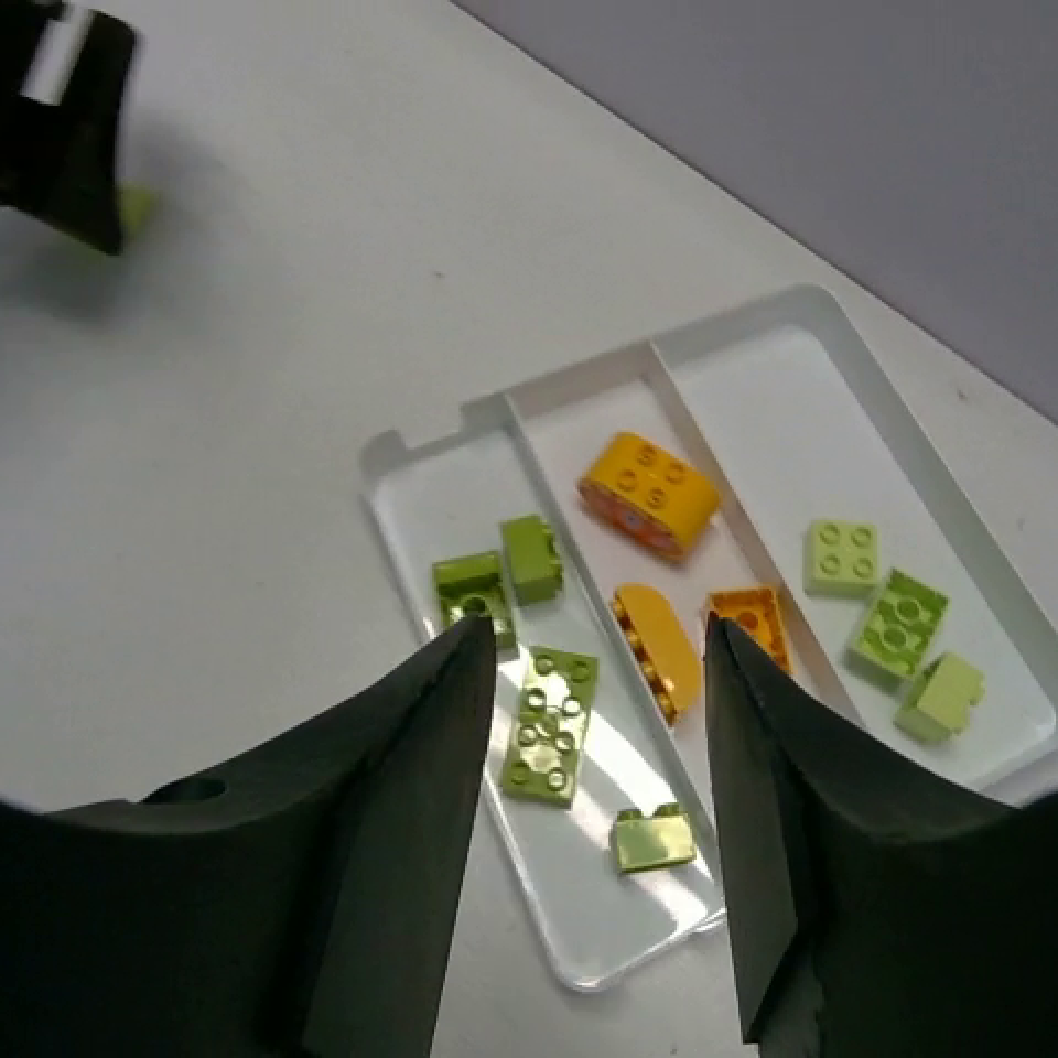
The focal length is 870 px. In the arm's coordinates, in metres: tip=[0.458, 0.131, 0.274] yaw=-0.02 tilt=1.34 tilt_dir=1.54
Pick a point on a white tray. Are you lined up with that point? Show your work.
White tray: pixel (768, 406)
Spot straight below the gripper: (579, 832)
Error right in the image ≈ 0.094 m
Error up in the image ≈ 0.222 m
Image right, in the arm's axes = (cos(yaw), sin(yaw)) = (cos(-0.02), sin(-0.02)) = (1.000, -0.020)
Image up, in the arm's axes = (-sin(yaw), cos(yaw)) = (0.020, 1.000)
Move = error right · image right + error up · image up = 0.094 · (1.000, -0.020) + 0.222 · (0.020, 1.000) = (0.098, 0.220) m
Goal = tip + move = (0.458, 0.131) + (0.098, 0.220) = (0.556, 0.351) m
Distance to move = √(0.098² + 0.220²) = 0.241 m
Lined up (within 0.02 m)? 0.241 ≥ 0.02, so no
